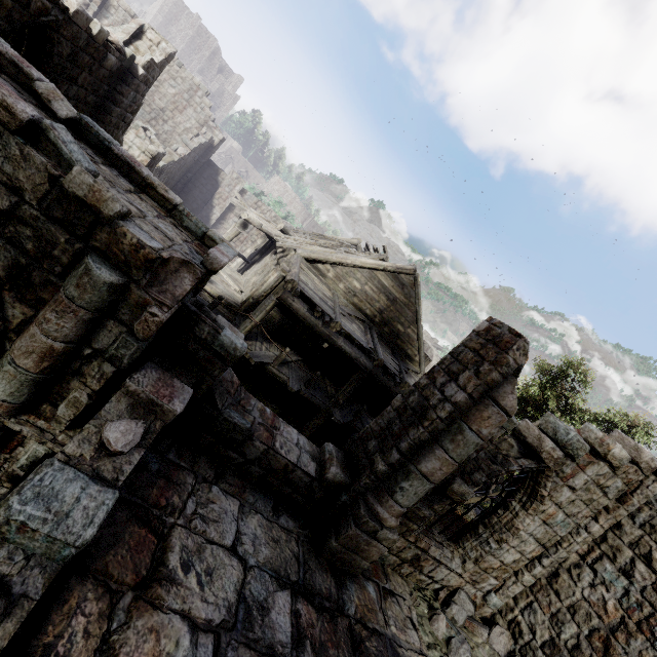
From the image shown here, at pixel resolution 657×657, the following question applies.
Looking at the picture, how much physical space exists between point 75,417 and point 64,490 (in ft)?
4.63

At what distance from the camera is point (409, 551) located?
7426 mm

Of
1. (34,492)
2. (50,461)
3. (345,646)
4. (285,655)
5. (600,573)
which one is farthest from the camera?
(600,573)

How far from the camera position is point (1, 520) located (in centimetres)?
269

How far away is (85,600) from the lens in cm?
325

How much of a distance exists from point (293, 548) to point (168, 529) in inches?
93.3

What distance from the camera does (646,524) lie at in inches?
285

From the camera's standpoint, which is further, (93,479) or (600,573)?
(600,573)

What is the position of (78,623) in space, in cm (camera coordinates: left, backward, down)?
(235, -309, 277)

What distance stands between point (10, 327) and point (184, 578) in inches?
143

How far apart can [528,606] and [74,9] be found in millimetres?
16928

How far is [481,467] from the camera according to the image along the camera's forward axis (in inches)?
282

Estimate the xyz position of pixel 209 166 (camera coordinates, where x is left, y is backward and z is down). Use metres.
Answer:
(9.33, -25.86, -12.73)

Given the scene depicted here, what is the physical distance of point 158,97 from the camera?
2291cm

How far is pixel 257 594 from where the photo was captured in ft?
15.1

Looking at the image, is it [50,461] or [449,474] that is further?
[449,474]

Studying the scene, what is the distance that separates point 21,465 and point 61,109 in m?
4.81

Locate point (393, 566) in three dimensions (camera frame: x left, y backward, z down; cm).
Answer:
(-149, -752, 544)

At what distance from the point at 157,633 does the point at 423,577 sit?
6509mm

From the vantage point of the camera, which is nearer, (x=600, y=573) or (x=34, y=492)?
(x=34, y=492)

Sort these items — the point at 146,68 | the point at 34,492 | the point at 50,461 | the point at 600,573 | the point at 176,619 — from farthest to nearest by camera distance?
the point at 146,68 → the point at 600,573 → the point at 176,619 → the point at 50,461 → the point at 34,492

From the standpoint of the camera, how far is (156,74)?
11195 millimetres

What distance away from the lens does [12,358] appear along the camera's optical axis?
3693 millimetres
